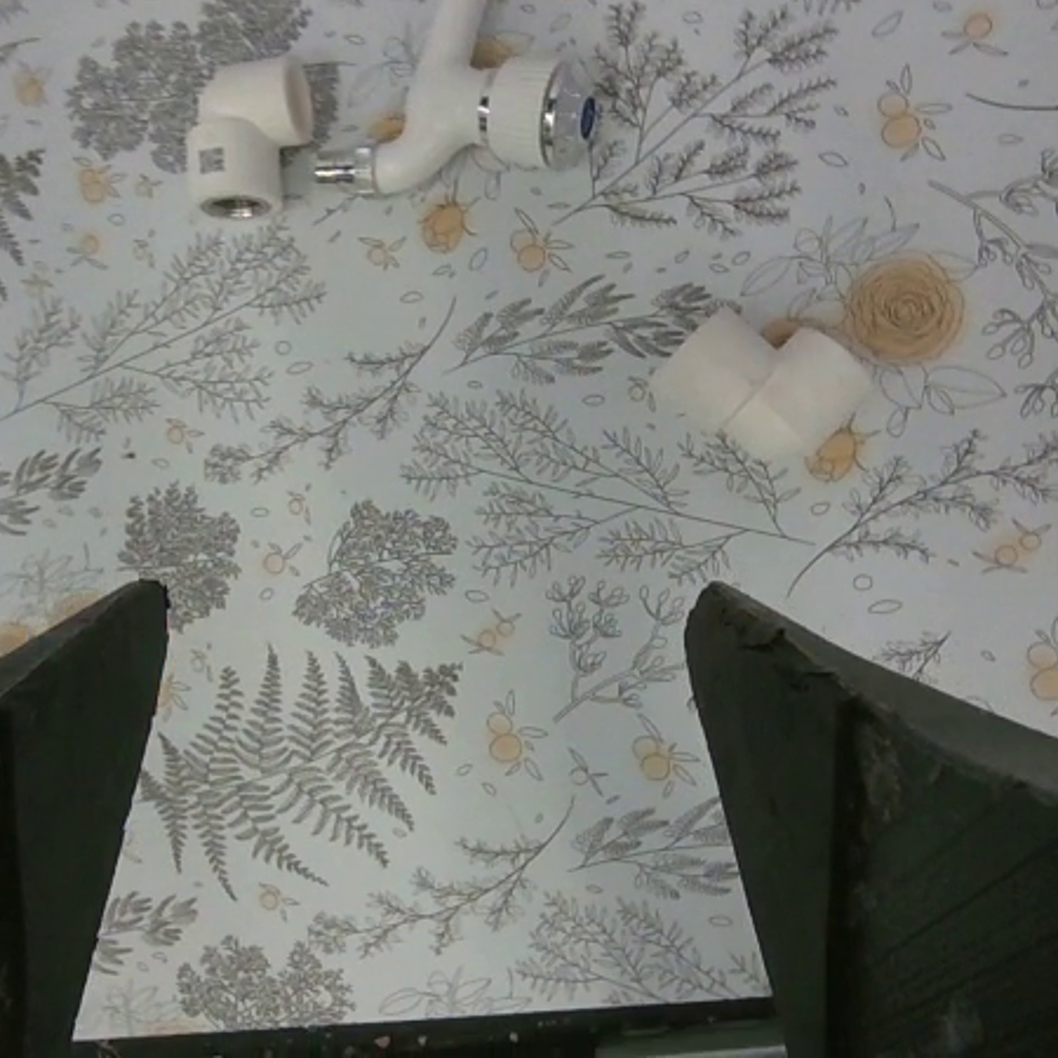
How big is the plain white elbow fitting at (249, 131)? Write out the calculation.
Real size ≈ 5.8 cm
Opposite edges: (249, 64), (249, 217)
Size in pixels = 217 - 64 = 153 px
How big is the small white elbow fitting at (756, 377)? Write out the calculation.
Real size ≈ 5.7 cm
Opposite edges: (693, 334), (833, 430)
Size in pixels = sqrt((833 - 693)^2 + (430 - 334)^2) = 170 px
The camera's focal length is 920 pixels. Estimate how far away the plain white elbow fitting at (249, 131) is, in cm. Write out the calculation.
Depth = focal length * real size / size in pixels = 920 * 5.8 / 153 = 34.9 cm
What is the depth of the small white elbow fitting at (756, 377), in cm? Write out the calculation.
Depth = focal length * real size / size in pixels = 920 * 5.7 / 170 = 30.8 cm
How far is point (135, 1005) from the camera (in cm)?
40.7
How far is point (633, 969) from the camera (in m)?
0.35
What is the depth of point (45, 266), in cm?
41.8
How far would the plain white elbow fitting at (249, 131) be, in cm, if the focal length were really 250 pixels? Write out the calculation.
Depth = focal length * real size / size in pixels = 250 * 5.8 / 153 = 9.5 cm
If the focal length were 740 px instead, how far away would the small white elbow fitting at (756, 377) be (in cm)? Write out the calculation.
Depth = focal length * real size / size in pixels = 740 * 5.7 / 170 = 24.8 cm
